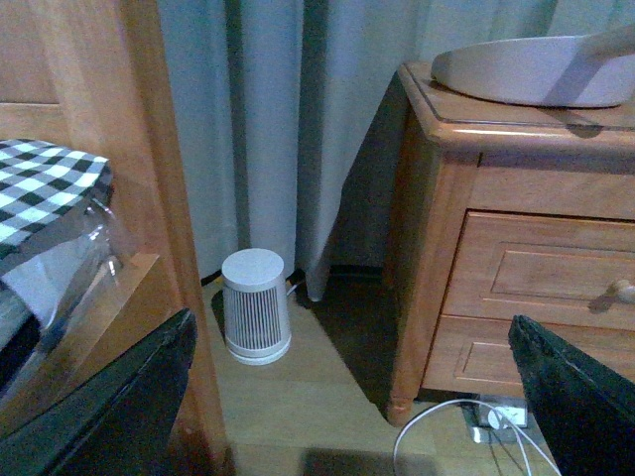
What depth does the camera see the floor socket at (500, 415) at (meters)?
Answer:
0.650 meters
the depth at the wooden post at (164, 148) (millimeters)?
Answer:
333 millimeters
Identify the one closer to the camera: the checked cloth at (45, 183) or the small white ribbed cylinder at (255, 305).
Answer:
The checked cloth
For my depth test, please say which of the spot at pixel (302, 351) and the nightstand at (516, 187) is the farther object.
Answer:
The spot at pixel (302, 351)
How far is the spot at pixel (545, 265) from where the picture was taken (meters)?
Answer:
0.430 meters
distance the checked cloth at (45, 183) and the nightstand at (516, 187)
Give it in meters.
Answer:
0.400 meters
